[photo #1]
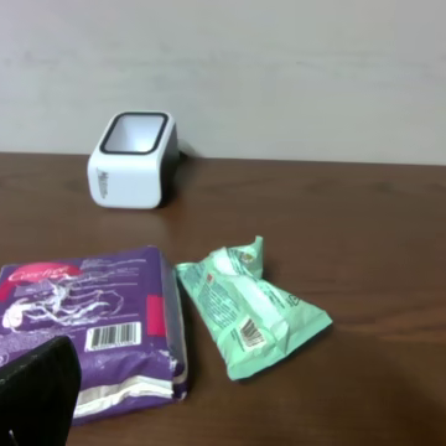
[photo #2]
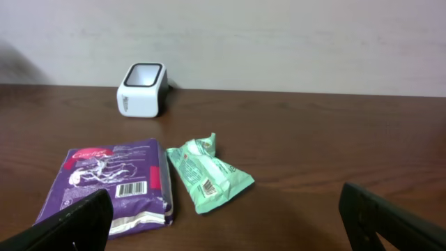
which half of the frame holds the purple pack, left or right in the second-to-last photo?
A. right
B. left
B
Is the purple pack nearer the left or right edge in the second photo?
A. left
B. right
A
